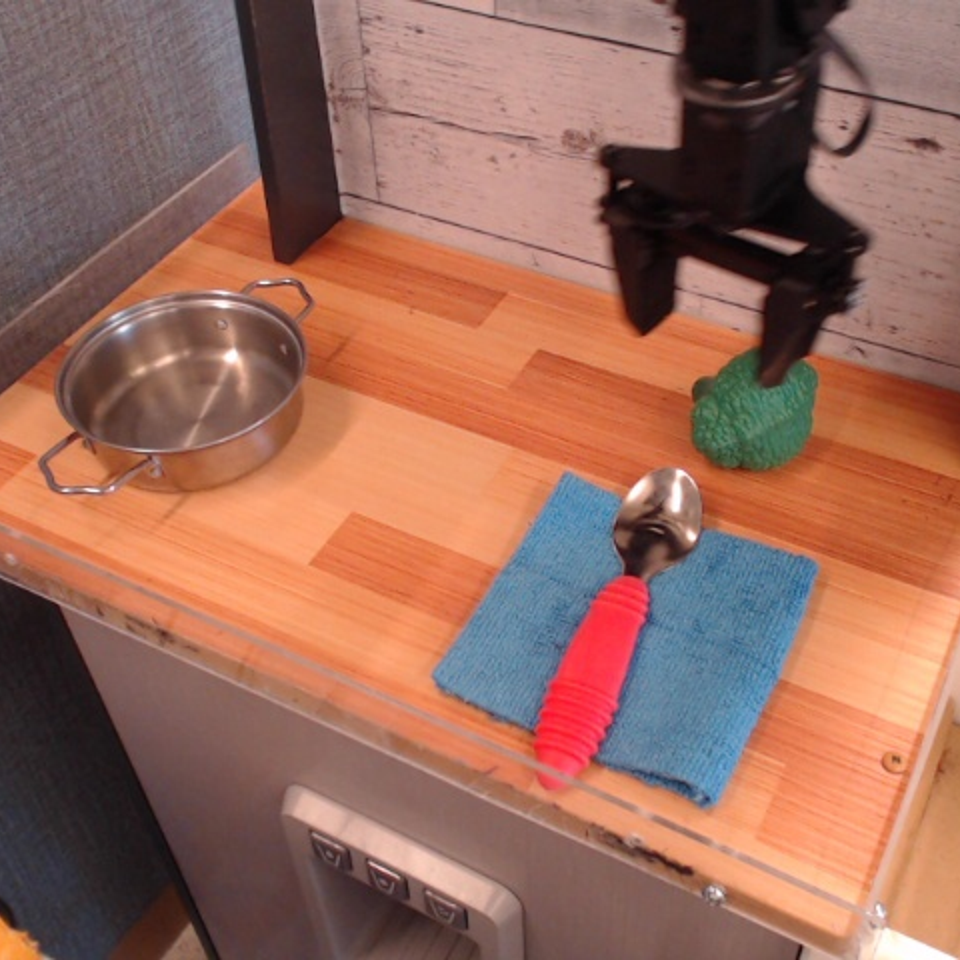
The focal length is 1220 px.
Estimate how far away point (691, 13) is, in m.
0.364
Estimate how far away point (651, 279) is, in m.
0.453
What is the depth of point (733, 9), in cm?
35.6
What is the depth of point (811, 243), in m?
0.393
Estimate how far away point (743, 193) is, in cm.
39.4
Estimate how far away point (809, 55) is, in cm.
38.7
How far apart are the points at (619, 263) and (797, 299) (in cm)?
7.3
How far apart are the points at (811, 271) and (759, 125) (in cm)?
5.3
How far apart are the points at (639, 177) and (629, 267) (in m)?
0.035
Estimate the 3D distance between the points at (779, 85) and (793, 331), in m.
0.082
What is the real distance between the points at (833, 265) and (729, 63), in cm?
7.9
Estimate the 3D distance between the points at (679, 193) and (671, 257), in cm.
5.0
